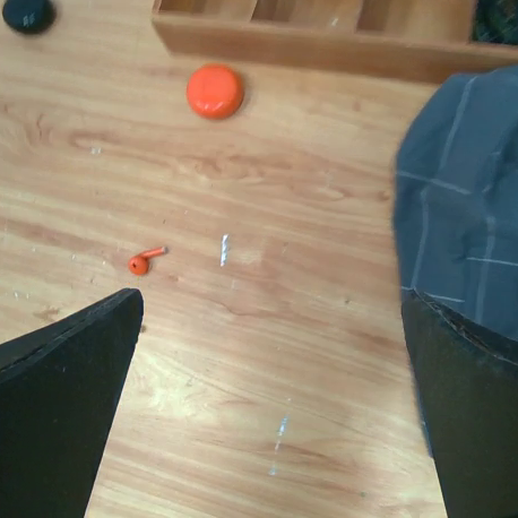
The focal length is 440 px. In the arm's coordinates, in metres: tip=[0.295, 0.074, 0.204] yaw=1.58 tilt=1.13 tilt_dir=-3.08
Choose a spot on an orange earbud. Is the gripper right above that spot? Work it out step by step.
Orange earbud: pixel (138, 264)
Spot straight below the gripper: (311, 333)
Offset right in the picture ≈ -0.138 m
Offset up in the picture ≈ 0.056 m
Picture right, in the arm's axes = (cos(yaw), sin(yaw)) = (cos(1.58), sin(1.58)) = (-0.009, 1.000)
Picture up, in the arm's axes = (-sin(yaw), cos(yaw)) = (-1.000, -0.009)
Move = offset right · picture right + offset up · picture up = -0.138 · (-0.009, 1.000) + 0.056 · (-1.000, -0.009) = (-0.055, -0.139) m
Goal = tip + move = (0.295, 0.074) + (-0.055, -0.139) = (0.240, -0.065) m
Length of the move = √((-0.055)² + (-0.139)²) = 0.149 m
Lined up (within 0.02 m)? 0.149 ≥ 0.02, so no
